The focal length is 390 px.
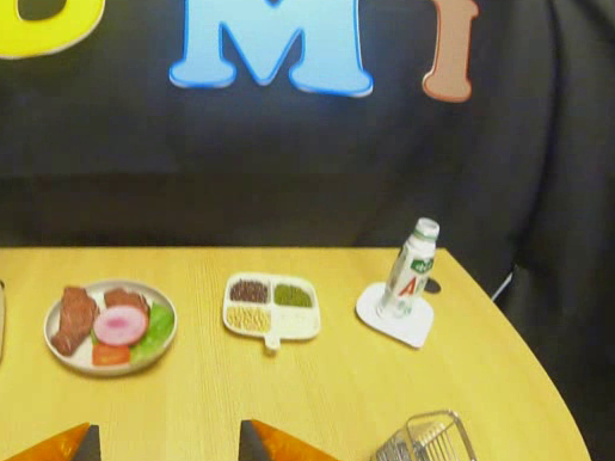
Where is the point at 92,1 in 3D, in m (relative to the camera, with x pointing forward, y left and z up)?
(0.467, 0.296, 0.449)

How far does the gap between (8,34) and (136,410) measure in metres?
0.713

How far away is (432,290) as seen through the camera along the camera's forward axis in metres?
0.858

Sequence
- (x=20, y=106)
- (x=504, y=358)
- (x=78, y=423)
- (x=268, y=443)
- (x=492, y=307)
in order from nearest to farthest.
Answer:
(x=268, y=443) < (x=78, y=423) < (x=20, y=106) < (x=504, y=358) < (x=492, y=307)

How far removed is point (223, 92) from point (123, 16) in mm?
239

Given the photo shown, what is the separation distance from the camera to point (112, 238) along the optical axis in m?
0.726

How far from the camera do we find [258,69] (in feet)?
2.101

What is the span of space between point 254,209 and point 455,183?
500 mm

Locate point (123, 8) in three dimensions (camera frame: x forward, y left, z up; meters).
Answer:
(0.516, 0.262, 0.449)

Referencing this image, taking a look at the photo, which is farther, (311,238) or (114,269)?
(311,238)

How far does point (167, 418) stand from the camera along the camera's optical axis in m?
0.406

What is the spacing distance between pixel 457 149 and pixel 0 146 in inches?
37.97

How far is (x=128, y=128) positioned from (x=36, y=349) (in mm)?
461

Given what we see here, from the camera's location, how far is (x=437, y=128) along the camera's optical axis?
32.18 inches

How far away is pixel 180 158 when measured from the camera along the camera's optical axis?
0.685 meters

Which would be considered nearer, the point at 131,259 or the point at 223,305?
the point at 223,305

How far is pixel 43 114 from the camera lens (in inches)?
21.82

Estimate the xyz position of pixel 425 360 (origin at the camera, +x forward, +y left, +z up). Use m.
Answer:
(0.624, -0.218, -0.239)

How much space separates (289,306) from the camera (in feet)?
2.196

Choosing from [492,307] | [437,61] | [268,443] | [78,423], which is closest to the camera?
[268,443]

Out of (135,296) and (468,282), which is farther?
(468,282)

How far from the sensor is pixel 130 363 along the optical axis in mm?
444

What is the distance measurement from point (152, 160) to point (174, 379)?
1.462 feet
